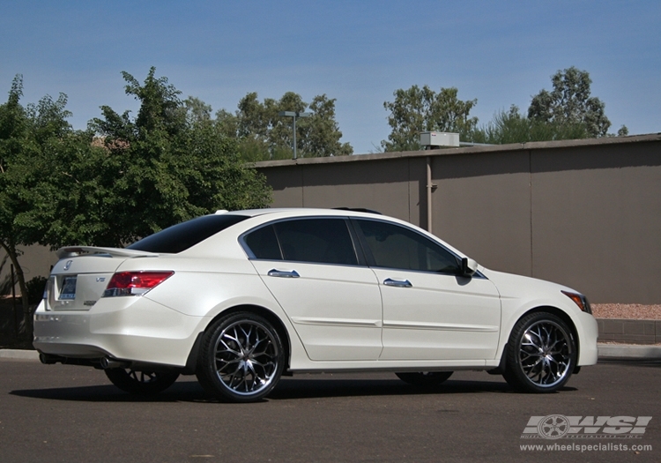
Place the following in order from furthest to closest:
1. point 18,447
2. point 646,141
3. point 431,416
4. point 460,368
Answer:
point 646,141 → point 460,368 → point 431,416 → point 18,447

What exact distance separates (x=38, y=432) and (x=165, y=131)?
12.8m

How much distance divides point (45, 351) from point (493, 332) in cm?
399

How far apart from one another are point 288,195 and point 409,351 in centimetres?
1498

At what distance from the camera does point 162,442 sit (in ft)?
18.9

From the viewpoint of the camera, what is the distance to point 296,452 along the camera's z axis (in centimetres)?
550

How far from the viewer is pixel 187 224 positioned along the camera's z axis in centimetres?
831

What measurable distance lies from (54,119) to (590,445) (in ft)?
61.3

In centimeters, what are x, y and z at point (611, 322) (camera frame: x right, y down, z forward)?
(475, 154, 1551)

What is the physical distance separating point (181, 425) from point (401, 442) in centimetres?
156

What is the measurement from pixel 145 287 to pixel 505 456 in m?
3.13

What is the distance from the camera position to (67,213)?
18797mm

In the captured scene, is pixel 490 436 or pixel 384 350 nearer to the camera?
pixel 490 436

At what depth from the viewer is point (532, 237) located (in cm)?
1948

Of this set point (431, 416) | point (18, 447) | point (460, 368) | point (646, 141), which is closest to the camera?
point (18, 447)

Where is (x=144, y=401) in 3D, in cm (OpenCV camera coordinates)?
(-158, 145, 779)

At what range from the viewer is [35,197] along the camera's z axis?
1861 centimetres

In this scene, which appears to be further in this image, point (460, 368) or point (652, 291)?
point (652, 291)

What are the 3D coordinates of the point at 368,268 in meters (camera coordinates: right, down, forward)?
(0.34, 0.33, 8.17)

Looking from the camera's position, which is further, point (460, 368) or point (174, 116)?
point (174, 116)

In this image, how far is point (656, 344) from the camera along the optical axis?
1503 centimetres

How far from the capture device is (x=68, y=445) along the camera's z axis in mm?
5652

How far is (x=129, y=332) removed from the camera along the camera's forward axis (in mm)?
7074
